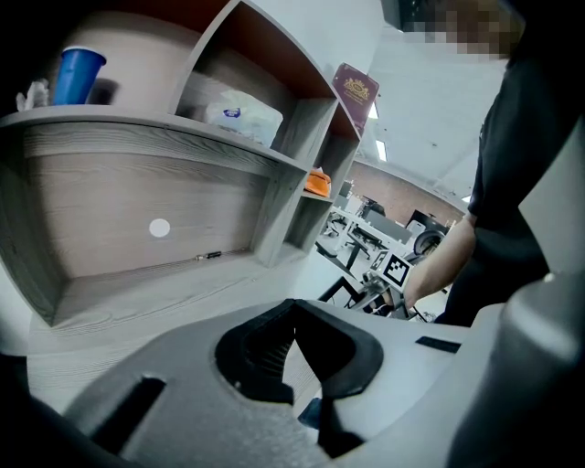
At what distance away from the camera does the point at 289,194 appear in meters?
0.390

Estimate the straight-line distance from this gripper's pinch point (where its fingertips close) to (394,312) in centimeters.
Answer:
27.0

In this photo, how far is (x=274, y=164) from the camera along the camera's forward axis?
1.300 ft

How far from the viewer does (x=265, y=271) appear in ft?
1.488

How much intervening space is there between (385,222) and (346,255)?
1.033 meters

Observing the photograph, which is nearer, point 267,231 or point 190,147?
point 190,147

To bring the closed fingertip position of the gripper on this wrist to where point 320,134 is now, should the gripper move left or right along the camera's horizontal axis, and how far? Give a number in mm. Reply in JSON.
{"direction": "right", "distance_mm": 67}

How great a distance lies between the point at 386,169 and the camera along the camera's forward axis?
156.52 inches

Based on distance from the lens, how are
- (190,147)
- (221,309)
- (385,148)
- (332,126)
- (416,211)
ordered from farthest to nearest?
(416,211)
(385,148)
(332,126)
(221,309)
(190,147)

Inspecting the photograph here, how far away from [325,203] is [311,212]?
0.274ft

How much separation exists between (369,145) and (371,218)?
9.848 feet

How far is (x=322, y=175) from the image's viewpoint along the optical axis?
18.05 inches

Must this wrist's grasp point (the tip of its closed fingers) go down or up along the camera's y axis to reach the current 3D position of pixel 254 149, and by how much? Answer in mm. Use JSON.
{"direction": "up", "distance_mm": 202}

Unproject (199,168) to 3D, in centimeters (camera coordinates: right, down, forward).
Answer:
(-21.0, -14.6, 26.9)

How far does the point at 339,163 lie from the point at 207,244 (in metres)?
0.588

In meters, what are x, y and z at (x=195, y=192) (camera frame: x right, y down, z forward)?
(-0.232, -0.095, 0.289)

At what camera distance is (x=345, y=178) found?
0.535m

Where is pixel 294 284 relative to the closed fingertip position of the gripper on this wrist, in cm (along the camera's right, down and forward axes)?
(0.4, 12.4, 33.3)

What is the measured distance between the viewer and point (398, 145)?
278.3 centimetres

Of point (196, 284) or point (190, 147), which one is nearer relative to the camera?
point (190, 147)

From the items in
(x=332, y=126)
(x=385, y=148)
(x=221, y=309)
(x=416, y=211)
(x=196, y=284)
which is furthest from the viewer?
(x=416, y=211)

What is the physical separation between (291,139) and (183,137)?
0.282 metres

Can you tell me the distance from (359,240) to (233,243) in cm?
113.8

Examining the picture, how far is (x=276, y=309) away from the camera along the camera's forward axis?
90 mm

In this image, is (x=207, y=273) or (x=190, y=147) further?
(x=207, y=273)

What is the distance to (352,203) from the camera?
2.527m

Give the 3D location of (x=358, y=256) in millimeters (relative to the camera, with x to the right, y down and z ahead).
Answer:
(1545, 567, 2945)
